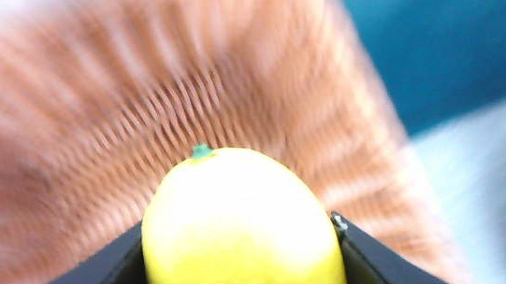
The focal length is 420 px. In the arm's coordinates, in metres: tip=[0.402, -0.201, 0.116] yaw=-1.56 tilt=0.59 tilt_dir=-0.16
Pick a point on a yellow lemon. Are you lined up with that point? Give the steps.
Yellow lemon: pixel (242, 255)
Going straight down, the gripper lands at: (244, 227)
Offset right in the image ≈ -0.005 m
Offset up in the image ≈ -0.007 m
Image right, in the arm's axes = (cos(yaw), sin(yaw)) = (cos(-1.56), sin(-1.56)) = (0.011, -1.000)
Image up, in the arm's axes = (-sin(yaw), cos(yaw)) = (1.000, 0.011)
Move = offset right × image right + offset up × image up = -0.005 × (0.011, -1.000) + (-0.007) × (1.000, 0.011) = (-0.007, 0.005) m
New position = tip + move = (0.402, -0.201) + (-0.007, 0.005) = (0.395, -0.196) m
Distance to move = √((-0.007)² + 0.005²) = 0.009 m
Lined up (within 0.02 m)? 0.009 < 0.02, so yes
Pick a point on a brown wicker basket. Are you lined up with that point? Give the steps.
Brown wicker basket: pixel (74, 99)
Going straight down, the gripper lands at: (244, 227)
Offset right in the image ≈ -0.082 m
Offset up in the image ≈ 0.071 m
Image right, in the arm's axes = (cos(yaw), sin(yaw)) = (cos(-1.56), sin(-1.56)) = (0.011, -1.000)
Image up, in the arm's axes = (-sin(yaw), cos(yaw)) = (1.000, 0.011)
Move = offset right × image right + offset up × image up = -0.082 × (0.011, -1.000) + 0.071 × (1.000, 0.011) = (0.070, 0.083) m
New position = tip + move = (0.402, -0.201) + (0.070, 0.083) = (0.472, -0.118) m
Distance to move = √(0.070² + 0.083²) = 0.109 m
Lined up (within 0.02 m)? 0.109 ≥ 0.02, so no
